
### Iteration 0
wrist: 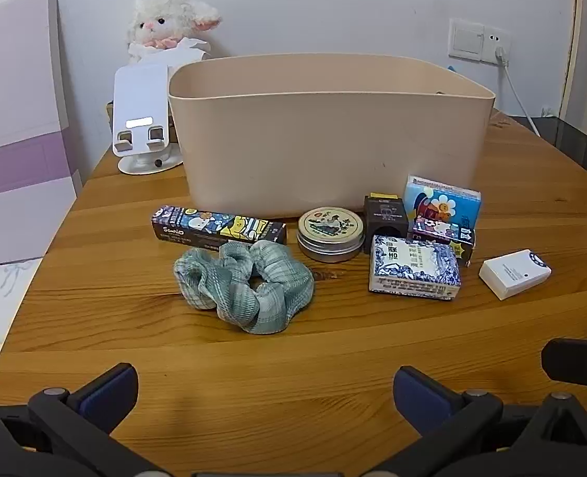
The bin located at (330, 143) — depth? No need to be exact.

about 299 mm


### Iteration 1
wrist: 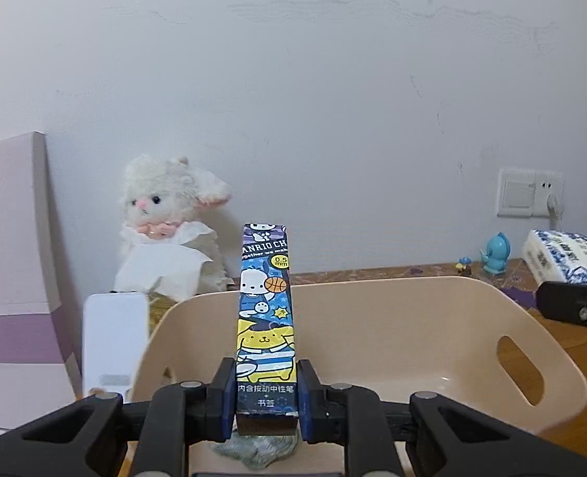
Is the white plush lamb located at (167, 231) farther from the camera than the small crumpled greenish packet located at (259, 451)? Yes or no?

yes

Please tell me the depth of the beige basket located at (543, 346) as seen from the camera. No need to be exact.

about 245 mm

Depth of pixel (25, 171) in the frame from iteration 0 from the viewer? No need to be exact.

about 618 mm

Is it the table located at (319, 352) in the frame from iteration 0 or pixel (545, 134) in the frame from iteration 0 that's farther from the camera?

pixel (545, 134) in the frame from iteration 0

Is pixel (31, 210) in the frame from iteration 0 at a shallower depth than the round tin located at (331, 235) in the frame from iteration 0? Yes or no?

no

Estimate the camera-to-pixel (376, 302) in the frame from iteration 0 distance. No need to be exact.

about 267 mm

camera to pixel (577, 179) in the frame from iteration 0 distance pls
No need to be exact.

about 465 mm

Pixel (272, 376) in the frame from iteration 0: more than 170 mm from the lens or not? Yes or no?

yes

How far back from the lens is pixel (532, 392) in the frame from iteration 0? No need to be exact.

about 197 mm

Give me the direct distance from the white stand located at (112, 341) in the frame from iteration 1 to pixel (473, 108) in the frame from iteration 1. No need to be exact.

about 638 mm

